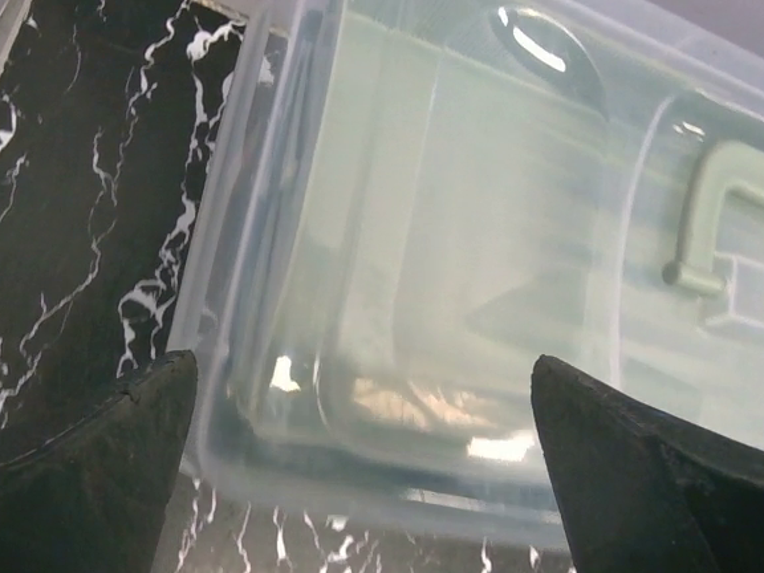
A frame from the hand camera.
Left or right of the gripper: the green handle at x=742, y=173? For the green handle at x=742, y=173, it's right.
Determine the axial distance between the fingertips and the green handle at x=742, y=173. That'd be 0.086 metres.
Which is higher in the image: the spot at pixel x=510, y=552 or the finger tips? In the image, the finger tips appear higher than the spot at pixel x=510, y=552.
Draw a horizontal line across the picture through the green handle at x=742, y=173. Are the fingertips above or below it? In the picture, the fingertips are below the green handle at x=742, y=173.
